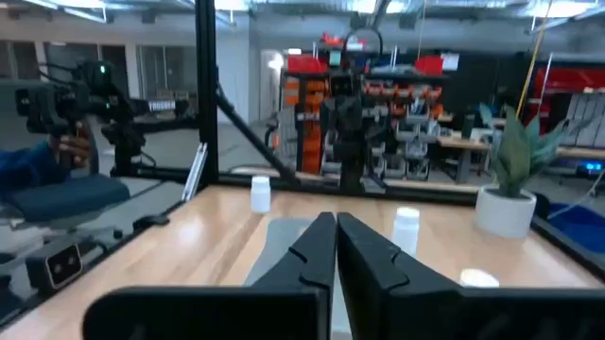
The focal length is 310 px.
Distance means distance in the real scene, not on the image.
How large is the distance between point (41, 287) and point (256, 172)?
0.541 metres

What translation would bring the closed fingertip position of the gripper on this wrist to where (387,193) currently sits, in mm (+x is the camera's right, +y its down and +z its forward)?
(191, 34, 632)

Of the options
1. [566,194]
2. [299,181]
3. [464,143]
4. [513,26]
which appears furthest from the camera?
[513,26]

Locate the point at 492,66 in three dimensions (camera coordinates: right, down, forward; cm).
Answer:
(254.6, -142.3, 410.0)

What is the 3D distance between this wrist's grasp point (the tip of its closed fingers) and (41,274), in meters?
0.409

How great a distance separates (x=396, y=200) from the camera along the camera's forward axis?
0.734 meters

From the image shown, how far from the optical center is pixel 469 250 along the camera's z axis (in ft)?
1.683

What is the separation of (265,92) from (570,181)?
13.436 ft

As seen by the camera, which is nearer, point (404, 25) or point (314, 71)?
point (314, 71)

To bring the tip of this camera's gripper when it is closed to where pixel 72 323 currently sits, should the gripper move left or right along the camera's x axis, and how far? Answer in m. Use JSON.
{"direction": "left", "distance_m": 0.256}

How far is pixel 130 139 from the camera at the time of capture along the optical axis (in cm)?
79.7

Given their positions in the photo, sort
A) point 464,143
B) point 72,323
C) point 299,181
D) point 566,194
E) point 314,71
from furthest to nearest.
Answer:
1. point 566,194
2. point 314,71
3. point 464,143
4. point 299,181
5. point 72,323

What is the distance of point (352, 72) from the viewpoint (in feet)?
1.968

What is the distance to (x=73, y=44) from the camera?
4099mm

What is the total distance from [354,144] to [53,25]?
5.052 meters

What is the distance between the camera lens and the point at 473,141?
229.2cm

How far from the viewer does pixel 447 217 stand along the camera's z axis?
25.55 inches

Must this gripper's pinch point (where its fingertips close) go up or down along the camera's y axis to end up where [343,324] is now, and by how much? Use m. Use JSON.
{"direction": "down", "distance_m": 0.150}

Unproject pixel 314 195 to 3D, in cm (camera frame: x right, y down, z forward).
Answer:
(2.5, 5.8, 75.3)

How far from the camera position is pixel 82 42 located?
4029mm

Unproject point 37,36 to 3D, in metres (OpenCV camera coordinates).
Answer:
(-3.479, -1.766, 3.952)

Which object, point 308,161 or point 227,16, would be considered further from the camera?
point 227,16

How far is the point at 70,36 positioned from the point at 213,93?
182.76 inches

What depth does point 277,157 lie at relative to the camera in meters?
0.754

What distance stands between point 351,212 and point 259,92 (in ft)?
13.255

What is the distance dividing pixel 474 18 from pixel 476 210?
4441mm

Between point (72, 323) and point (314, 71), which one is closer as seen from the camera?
point (72, 323)
